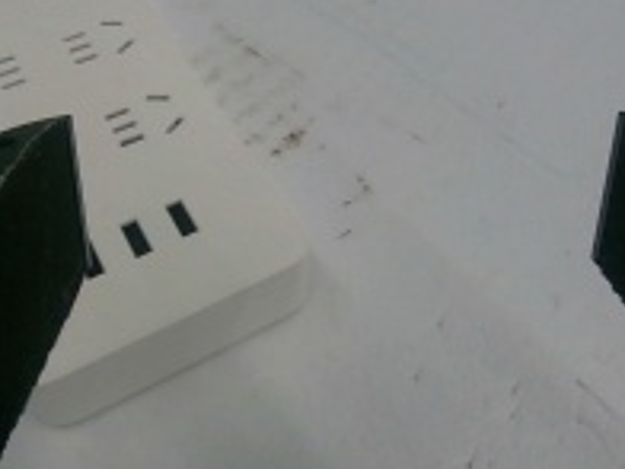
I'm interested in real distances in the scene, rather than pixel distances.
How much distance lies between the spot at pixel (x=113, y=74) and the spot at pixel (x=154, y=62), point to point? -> The distance is about 0.6in.
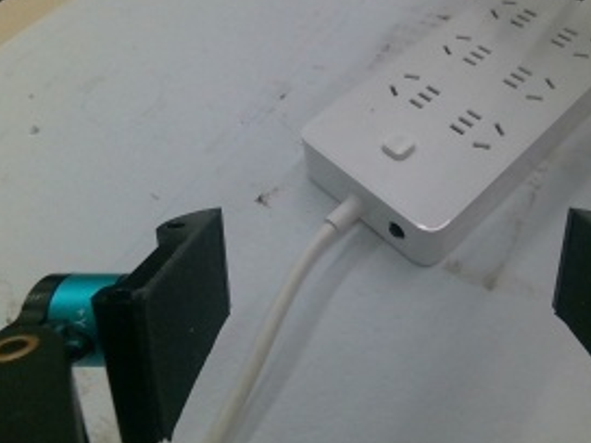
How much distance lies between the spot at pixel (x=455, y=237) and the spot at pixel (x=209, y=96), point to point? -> The distance is about 6.9in.
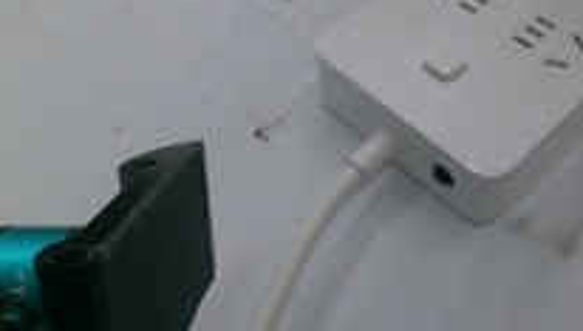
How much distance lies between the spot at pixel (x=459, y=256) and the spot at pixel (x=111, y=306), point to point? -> The distance is about 5.8in.
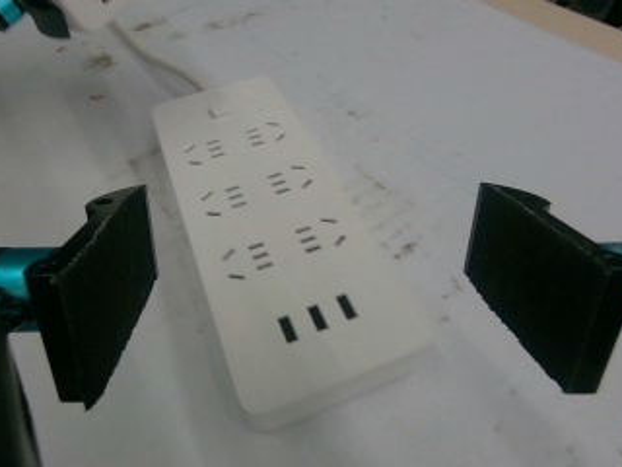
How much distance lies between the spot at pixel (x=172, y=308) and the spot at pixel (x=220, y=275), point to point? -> The distance is about 1.7in.
